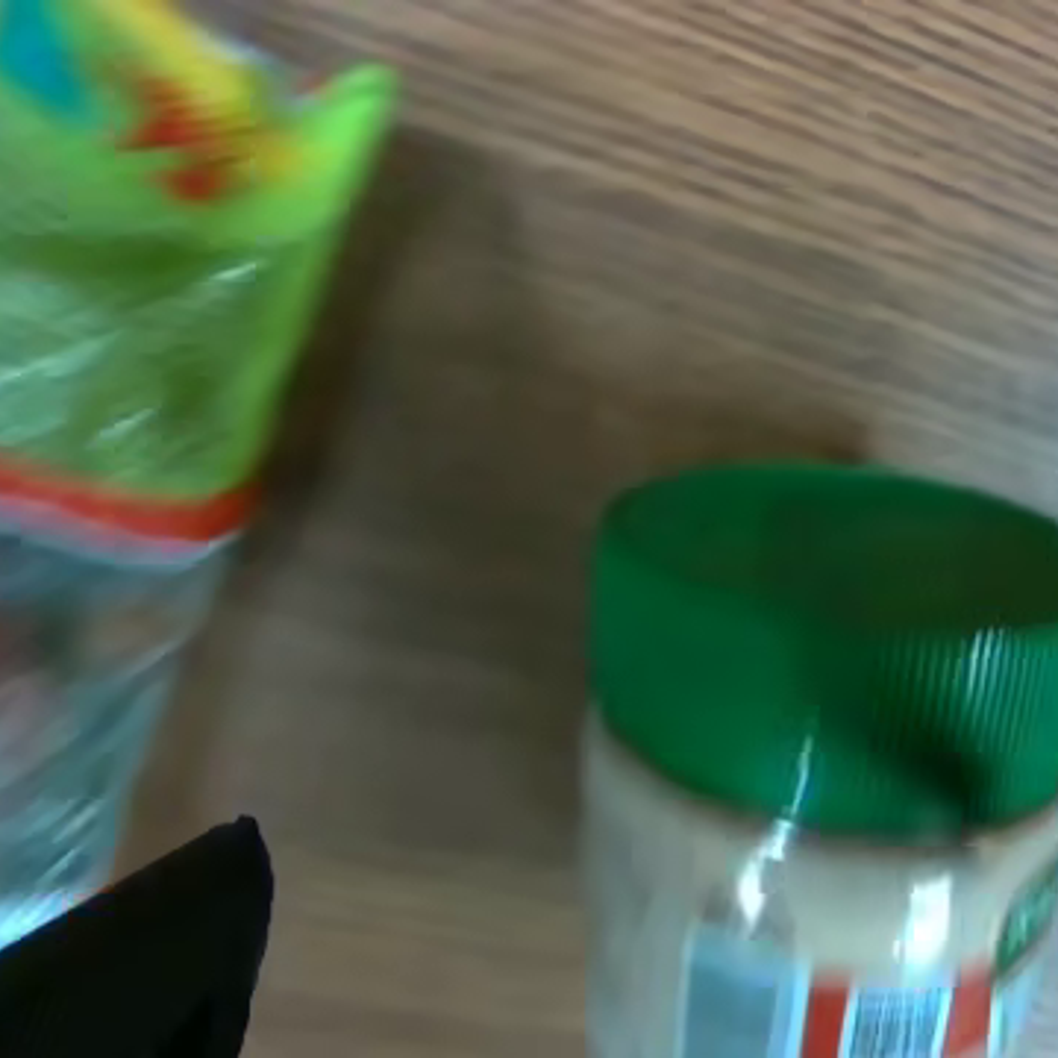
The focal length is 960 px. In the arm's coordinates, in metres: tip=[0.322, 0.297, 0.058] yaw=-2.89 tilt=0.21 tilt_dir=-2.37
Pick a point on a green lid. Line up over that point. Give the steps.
Green lid: pixel (827, 633)
Going straight down, the gripper lands at: (650, 808)
Gap right in the picture ≈ 0.018 m
Gap up in the picture ≈ 0.022 m
Picture right, in the arm's axes = (cos(yaw), sin(yaw)) = (cos(-2.89), sin(-2.89)) = (-0.969, -0.249)
Picture up, in the arm's axes = (-sin(yaw), cos(yaw)) = (0.249, -0.969)
Move = gap right × picture right + gap up × picture up = 0.018 × (-0.969, -0.249) + 0.022 × (0.249, -0.969) = (-0.012, -0.026) m
New position = tip + move = (0.322, 0.297) + (-0.012, -0.026) = (0.310, 0.271) m
Length of the move = √((-0.012)² + (-0.026)²) = 0.029 m
Already lined up (within 0.02 m)? 0.029 ≥ 0.02, so no
